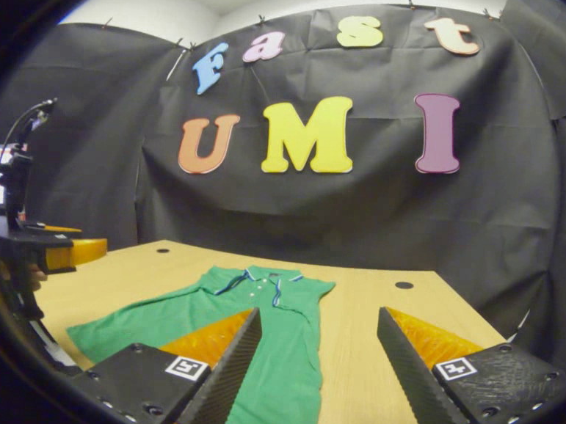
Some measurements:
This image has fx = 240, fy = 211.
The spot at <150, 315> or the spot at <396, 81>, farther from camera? spot at <396, 81>
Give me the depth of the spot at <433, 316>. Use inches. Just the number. 14.9
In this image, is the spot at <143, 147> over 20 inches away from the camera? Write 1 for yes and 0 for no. 1
